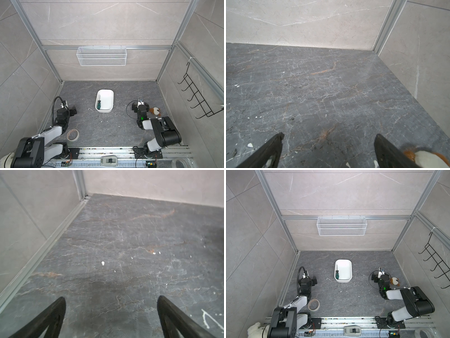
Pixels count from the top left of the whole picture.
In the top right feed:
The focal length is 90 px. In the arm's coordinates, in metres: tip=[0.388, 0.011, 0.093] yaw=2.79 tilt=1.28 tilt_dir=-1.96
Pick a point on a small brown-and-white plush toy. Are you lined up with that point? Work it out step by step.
Small brown-and-white plush toy: at (427, 159)
Going straight down, the gripper lands at: (325, 158)
Offset right in the picture ~ 0.156 m
Offset up in the picture ~ -0.002 m
Picture right, in the arm's axes = (cos(yaw), sin(yaw)) = (cos(2.79), sin(2.79)) = (-0.939, 0.344)
Picture up, in the arm's axes = (-sin(yaw), cos(yaw)) = (-0.344, -0.939)
Move = offset right * picture right + offset up * picture up = 0.156 * (-0.939, 0.344) + (-0.002) * (-0.344, -0.939) = (-0.146, 0.056) m
Goal = tip + move = (0.388, 0.011) + (-0.146, 0.056) = (0.242, 0.067) m
Distance to move = sqrt((-0.146)**2 + 0.056**2) = 0.156 m
Lined up (within 0.02 m)? 0.156 >= 0.02, so no
